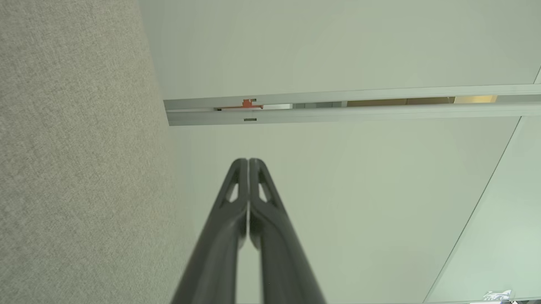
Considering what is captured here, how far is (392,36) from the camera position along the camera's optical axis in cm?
66.4

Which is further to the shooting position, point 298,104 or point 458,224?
point 458,224

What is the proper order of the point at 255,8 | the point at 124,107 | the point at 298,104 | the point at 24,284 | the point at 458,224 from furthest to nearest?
the point at 458,224 > the point at 298,104 > the point at 255,8 > the point at 124,107 > the point at 24,284

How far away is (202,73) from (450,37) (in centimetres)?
59.4

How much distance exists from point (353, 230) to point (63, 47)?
0.959 metres

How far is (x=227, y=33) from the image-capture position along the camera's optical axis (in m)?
0.644

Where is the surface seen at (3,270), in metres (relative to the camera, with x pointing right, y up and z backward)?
(-0.149, -0.067, -0.130)

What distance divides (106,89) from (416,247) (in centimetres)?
107.4

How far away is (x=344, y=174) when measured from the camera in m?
0.851

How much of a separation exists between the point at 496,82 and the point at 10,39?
933 mm

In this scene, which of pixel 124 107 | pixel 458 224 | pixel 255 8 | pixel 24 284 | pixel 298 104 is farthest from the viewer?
pixel 458 224

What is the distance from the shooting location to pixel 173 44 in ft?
2.117

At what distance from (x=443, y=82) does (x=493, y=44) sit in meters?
0.127

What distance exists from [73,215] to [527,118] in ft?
3.339

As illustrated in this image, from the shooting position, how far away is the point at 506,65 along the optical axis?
703mm

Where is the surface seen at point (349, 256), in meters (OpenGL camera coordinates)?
(0.283, -0.378, -1.011)

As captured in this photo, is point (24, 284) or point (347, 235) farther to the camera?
point (347, 235)

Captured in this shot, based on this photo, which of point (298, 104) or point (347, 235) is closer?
point (298, 104)

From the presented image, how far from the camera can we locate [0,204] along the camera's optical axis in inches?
5.12

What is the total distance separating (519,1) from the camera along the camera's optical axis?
628 millimetres

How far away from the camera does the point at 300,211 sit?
0.913 metres

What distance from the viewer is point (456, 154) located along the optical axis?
2.677 feet

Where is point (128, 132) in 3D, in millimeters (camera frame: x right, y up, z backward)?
(-154, 21, -279)
